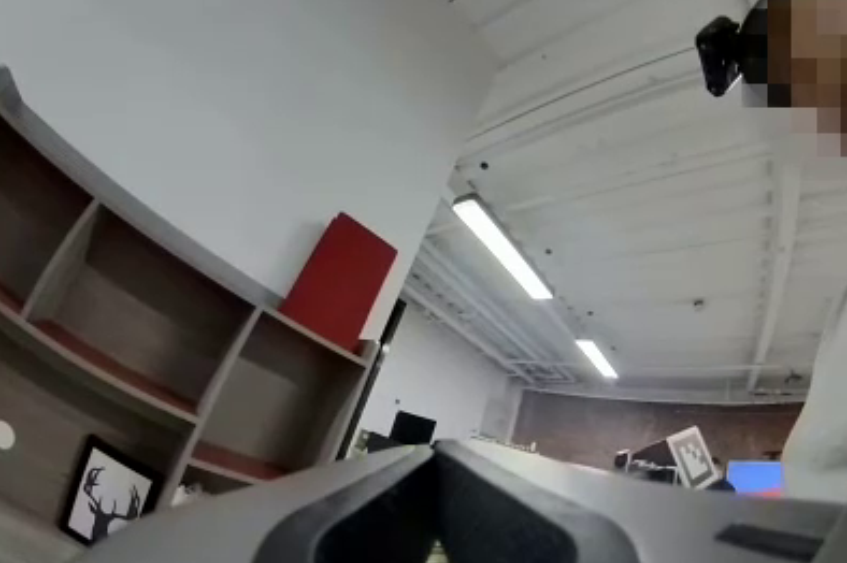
Operator: I'm about to grab the red book located at 338,289. How wide is it?
(1) 88 millimetres
(2) 161 millimetres
Robot: 2
Operator: How far is the red book located at 338,289 from where the picture was taken?
(1) 664 millimetres
(2) 396 millimetres
(3) 140 millimetres
(4) 236 millimetres
Robot: 1
